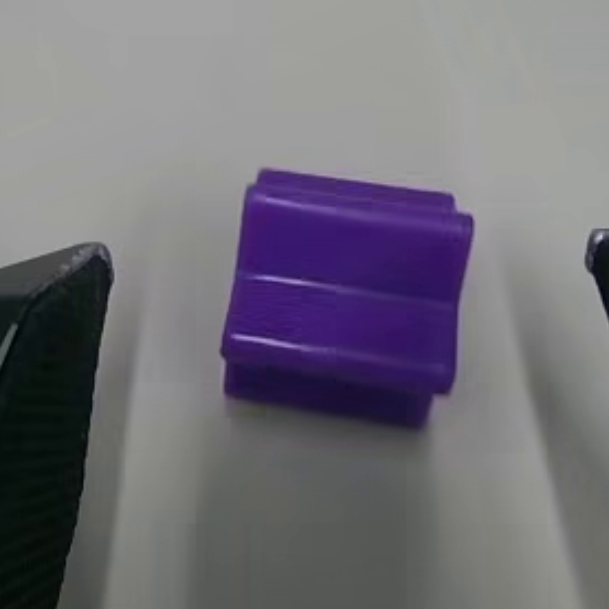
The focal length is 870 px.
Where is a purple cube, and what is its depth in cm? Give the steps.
Pixel: (350, 267)
Opposite edges: (331, 413), (361, 184)
Apparent span = √((361 - 331)² + (413 - 184)²) = 231 px
True span ≈ 3.4 cm
Distance = focal length × true span / apparent span = 870 × 3.4 / 231 = 12.8 cm
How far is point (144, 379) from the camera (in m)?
0.131
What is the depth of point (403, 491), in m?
0.121
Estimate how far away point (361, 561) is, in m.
0.114
